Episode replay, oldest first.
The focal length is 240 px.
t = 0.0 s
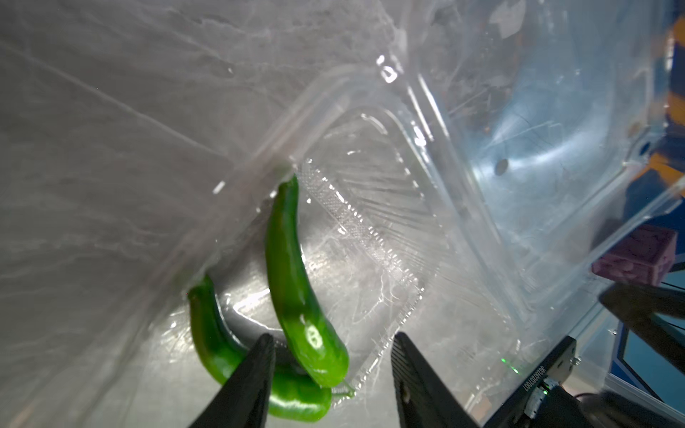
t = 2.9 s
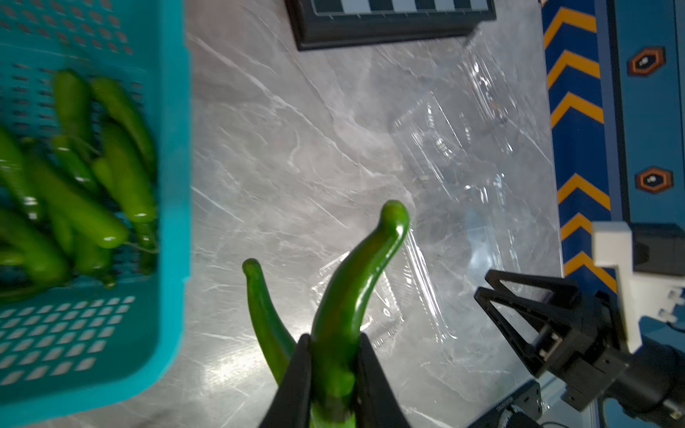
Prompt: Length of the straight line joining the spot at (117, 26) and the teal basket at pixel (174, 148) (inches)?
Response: ~4.8 inches

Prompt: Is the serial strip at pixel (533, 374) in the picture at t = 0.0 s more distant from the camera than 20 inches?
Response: No.

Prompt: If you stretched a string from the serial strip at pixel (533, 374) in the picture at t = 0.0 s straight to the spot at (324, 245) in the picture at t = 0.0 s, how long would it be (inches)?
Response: 14.8 inches or so.

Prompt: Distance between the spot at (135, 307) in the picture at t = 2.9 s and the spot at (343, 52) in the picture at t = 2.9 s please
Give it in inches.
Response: Straight line: 13.3 inches.

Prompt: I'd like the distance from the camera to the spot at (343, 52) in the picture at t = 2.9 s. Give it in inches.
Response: Around 12.2 inches.

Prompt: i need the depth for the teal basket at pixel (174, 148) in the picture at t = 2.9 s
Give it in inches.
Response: Approximately 5.9 inches.

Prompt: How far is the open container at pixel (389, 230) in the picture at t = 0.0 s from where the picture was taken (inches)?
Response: Close to 6.0 inches.

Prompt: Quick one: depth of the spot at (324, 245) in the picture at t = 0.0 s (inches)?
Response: Around 5.2 inches.

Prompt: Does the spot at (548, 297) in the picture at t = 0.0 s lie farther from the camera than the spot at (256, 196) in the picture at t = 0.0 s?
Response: Yes.

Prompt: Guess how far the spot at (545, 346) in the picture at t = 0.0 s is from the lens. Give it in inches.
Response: Roughly 12.6 inches from the viewpoint.

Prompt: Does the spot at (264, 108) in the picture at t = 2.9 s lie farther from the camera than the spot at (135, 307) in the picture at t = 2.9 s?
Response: Yes.

